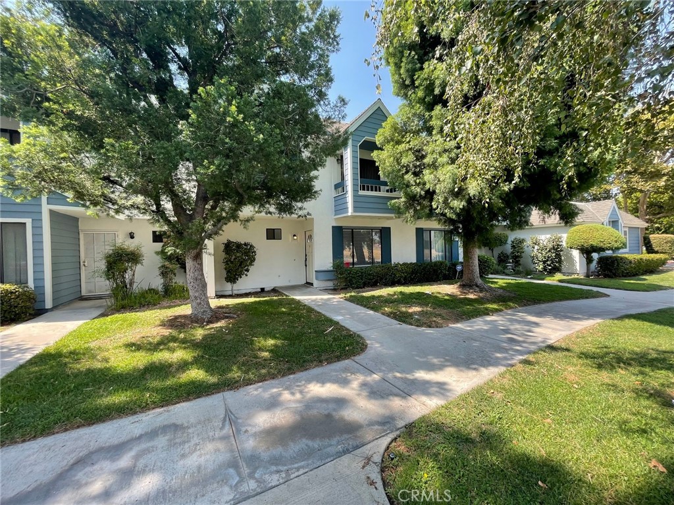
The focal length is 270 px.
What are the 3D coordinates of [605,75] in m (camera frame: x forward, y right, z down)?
(2.88, 2.87, -1.90)

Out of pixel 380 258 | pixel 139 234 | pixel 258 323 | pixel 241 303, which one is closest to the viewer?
pixel 258 323

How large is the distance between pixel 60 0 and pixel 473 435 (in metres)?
8.12

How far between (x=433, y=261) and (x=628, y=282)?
8.39m

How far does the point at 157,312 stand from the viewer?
7.09 metres

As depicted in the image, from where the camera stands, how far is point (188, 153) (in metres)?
4.07

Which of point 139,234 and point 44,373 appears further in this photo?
point 139,234

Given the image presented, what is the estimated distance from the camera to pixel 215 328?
5730mm

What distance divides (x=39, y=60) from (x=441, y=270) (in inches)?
515

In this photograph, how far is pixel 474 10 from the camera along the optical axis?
10.7 ft

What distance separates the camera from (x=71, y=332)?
18.1ft

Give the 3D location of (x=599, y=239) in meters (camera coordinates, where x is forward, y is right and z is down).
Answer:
(12.40, 12.10, -0.62)

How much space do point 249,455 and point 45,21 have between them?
701 centimetres

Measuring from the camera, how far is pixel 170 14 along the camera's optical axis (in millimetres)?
4477

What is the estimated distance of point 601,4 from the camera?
2631 mm

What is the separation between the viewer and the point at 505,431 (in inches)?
102

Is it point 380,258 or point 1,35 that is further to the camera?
point 380,258

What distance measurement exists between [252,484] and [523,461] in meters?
2.20

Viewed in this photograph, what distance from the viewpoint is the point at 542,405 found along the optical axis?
3016 mm

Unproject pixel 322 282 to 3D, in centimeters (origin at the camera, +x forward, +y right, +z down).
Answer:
(1092, -57, 121)

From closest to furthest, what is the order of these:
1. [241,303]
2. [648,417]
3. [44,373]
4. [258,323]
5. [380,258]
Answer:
1. [648,417]
2. [44,373]
3. [258,323]
4. [241,303]
5. [380,258]

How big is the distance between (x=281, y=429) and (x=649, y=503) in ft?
9.42

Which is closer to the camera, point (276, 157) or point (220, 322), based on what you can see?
point (276, 157)
